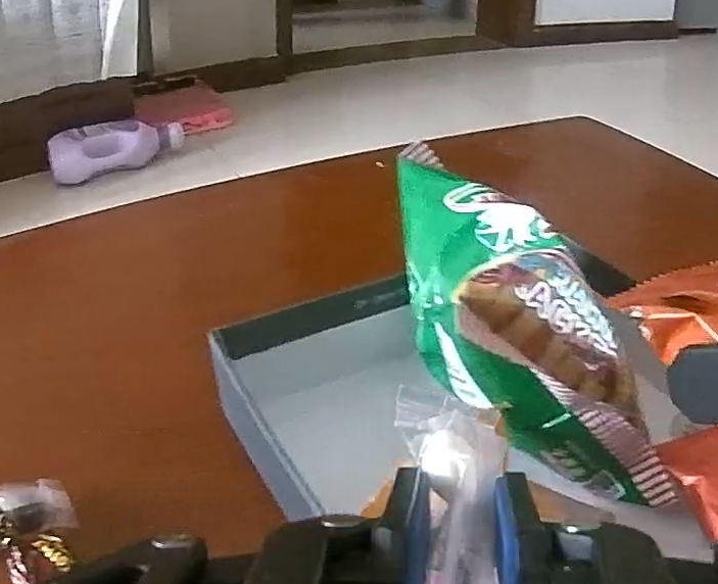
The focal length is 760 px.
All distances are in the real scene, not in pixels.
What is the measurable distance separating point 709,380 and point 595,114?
7.284 feet

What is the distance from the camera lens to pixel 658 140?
204.2cm

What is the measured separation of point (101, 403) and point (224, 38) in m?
2.11

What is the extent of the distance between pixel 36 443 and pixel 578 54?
2939mm

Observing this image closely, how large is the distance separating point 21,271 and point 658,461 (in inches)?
14.02

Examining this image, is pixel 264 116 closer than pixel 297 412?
No

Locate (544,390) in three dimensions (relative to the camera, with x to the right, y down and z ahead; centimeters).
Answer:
(5.7, 3.0, 22.9)

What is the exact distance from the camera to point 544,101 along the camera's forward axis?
7.526ft

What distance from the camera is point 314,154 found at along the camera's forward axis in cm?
184.1

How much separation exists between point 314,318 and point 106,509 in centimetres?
11.1

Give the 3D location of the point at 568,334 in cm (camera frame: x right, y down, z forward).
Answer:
(6.4, 1.3, 22.9)

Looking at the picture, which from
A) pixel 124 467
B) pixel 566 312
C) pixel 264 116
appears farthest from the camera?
pixel 264 116

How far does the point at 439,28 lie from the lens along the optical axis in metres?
3.10

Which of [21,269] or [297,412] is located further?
[21,269]

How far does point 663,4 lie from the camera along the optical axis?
127.03 inches

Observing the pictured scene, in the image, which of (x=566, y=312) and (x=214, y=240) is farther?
(x=214, y=240)

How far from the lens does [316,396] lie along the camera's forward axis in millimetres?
310

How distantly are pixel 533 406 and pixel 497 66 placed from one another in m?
2.56

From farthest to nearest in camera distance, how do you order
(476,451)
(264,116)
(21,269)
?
(264,116)
(21,269)
(476,451)

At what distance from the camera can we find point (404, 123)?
204.2 centimetres

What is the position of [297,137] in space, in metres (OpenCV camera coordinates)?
(-0.162, -0.396, 1.946)

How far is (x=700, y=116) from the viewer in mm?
2277

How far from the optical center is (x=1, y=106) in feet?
5.39
